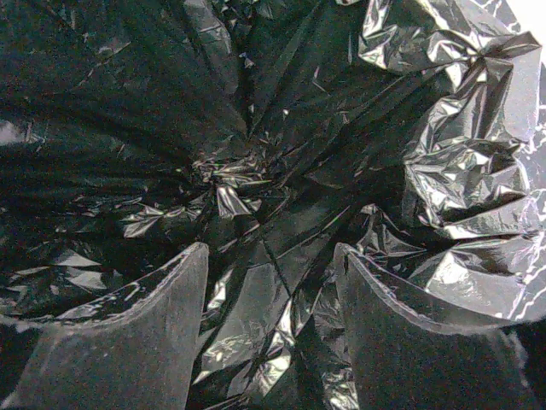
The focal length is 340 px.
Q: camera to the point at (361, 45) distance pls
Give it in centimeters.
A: 13.1
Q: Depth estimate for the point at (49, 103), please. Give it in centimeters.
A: 15.2
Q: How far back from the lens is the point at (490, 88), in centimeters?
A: 11.8
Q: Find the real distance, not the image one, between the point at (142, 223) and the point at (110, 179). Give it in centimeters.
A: 4.1
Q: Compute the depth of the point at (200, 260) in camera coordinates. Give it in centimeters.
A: 12.8
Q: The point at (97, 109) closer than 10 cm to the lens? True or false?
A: False
